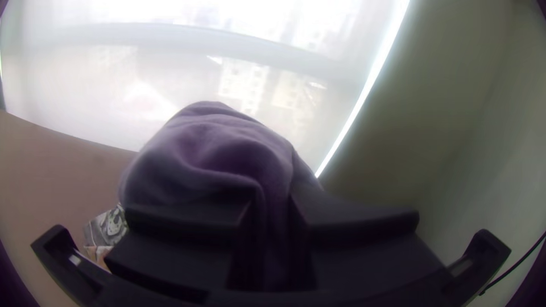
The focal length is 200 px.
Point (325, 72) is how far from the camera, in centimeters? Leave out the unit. 47.5
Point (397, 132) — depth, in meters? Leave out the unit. 0.423
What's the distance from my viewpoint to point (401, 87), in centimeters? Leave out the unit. 40.9
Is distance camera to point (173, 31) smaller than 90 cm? Yep
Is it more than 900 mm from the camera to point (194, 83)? Nope
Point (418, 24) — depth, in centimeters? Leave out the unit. 33.9
